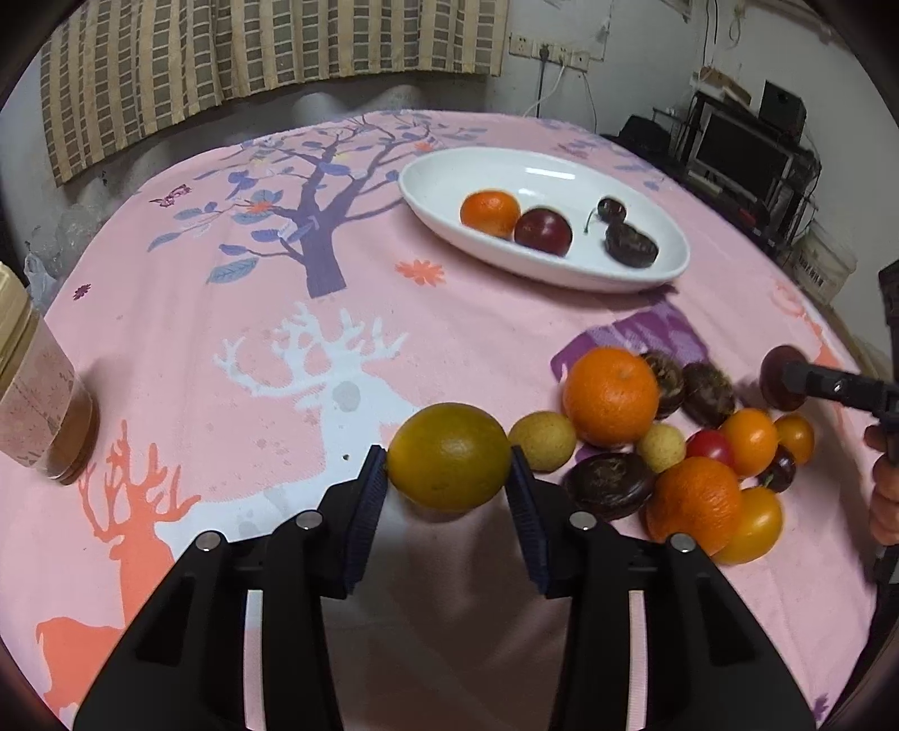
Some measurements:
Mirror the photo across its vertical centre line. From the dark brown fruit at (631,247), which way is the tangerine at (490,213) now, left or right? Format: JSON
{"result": "right"}

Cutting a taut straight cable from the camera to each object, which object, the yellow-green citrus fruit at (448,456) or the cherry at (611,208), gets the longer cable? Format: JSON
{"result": "the cherry"}

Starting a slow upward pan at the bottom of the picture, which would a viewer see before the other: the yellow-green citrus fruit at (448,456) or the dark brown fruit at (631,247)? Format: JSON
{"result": "the yellow-green citrus fruit"}

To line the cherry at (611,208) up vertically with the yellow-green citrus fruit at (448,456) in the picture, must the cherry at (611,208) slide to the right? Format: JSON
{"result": "no"}

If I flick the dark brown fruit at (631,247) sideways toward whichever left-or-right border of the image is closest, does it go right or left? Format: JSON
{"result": "right"}

